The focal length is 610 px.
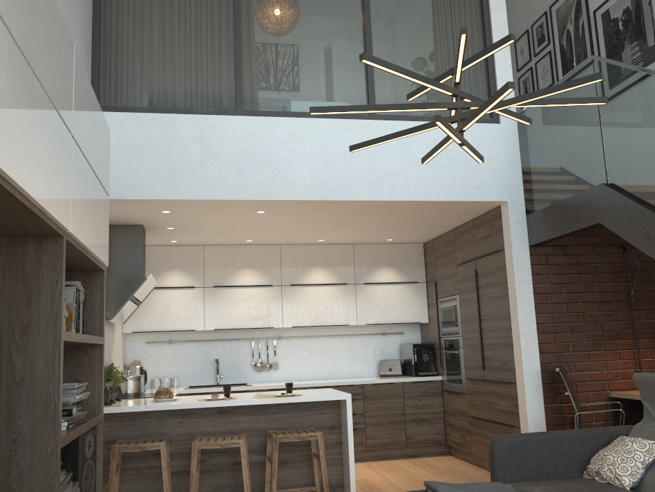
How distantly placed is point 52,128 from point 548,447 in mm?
3171

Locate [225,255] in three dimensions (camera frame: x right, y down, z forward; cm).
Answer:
(-114, 11, 685)

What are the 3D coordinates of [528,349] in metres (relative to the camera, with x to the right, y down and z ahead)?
(1.68, 0.87, 5.13)

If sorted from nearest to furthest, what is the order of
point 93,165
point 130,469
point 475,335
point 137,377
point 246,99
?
point 93,165 < point 130,469 < point 246,99 < point 137,377 < point 475,335

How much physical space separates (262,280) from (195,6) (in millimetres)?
2988

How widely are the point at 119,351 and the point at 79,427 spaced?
12.7ft

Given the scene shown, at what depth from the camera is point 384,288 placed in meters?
7.15

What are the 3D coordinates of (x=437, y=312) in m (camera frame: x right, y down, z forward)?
(1.23, 0.75, 6.91)

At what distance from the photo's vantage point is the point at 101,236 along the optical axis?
3110 mm

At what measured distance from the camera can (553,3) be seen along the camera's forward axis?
6997 millimetres

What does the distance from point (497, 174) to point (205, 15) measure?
9.28ft

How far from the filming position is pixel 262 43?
518 cm

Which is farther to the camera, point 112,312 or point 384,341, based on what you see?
point 384,341

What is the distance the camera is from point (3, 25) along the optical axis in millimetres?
1584

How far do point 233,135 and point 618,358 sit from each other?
376 centimetres

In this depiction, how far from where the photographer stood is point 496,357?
18.2 feet

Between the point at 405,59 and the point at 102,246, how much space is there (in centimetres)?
336

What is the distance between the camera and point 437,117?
219 centimetres

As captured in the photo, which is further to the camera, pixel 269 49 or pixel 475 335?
pixel 475 335

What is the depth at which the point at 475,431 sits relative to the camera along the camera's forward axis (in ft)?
19.7

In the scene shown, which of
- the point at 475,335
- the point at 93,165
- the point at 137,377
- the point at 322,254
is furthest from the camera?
the point at 322,254

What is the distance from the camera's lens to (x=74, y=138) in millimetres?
2472

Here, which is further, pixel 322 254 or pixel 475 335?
pixel 322 254
